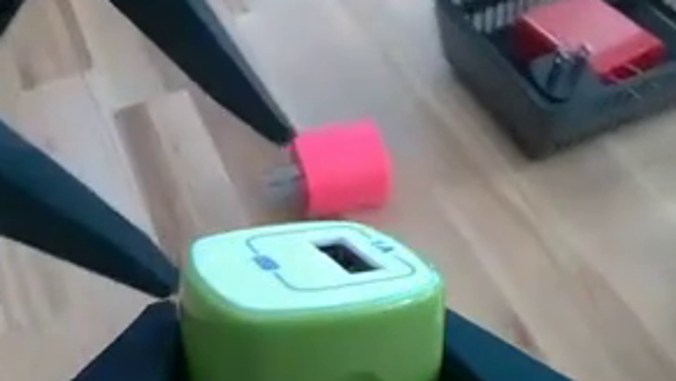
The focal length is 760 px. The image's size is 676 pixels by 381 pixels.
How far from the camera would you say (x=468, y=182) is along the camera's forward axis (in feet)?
1.248

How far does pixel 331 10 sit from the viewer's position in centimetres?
46.3

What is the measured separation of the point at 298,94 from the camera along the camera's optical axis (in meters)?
0.419

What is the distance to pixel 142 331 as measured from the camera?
0.298ft

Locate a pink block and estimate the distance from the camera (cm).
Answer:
(342, 168), 34.4 cm

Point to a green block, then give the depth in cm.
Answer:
[312,375], 8.1 cm

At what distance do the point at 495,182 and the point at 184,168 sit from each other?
0.156 meters

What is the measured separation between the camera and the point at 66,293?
1.100ft

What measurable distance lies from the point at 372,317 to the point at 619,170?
1.088 feet

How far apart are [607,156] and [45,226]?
0.312 m

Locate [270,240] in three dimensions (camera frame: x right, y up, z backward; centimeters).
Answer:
(-0.9, -0.7, -9.8)

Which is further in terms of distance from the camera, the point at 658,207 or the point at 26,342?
the point at 658,207

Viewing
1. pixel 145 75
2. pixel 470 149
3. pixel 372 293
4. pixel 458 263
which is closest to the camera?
pixel 372 293

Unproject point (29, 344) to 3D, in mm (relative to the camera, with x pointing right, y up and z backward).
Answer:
(-137, -69, -319)

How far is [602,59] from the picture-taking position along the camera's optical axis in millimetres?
390

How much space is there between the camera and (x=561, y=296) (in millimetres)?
340

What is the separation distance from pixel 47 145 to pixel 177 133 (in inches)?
2.82

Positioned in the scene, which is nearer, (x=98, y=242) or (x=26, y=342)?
(x=98, y=242)

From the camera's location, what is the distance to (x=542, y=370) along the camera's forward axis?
84 millimetres
